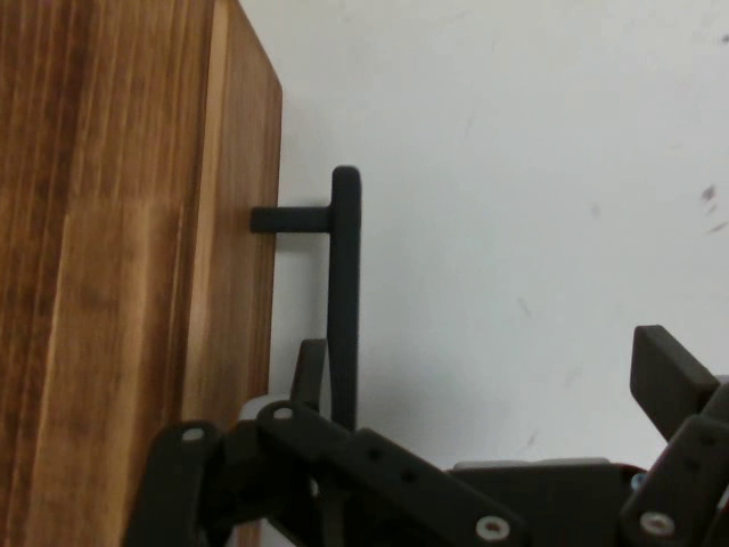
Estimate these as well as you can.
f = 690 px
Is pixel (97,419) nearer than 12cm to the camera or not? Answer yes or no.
No.

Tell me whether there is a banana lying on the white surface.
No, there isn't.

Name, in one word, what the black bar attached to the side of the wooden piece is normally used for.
Pulling

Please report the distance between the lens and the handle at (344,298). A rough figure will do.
32cm.

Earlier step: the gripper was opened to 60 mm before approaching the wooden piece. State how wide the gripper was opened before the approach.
The gripper was opened to 60 mm.

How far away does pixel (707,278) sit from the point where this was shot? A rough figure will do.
37cm.

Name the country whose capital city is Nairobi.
Nairobi is the capital of Kenya.

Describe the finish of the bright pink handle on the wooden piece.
The handle is black, not pink.

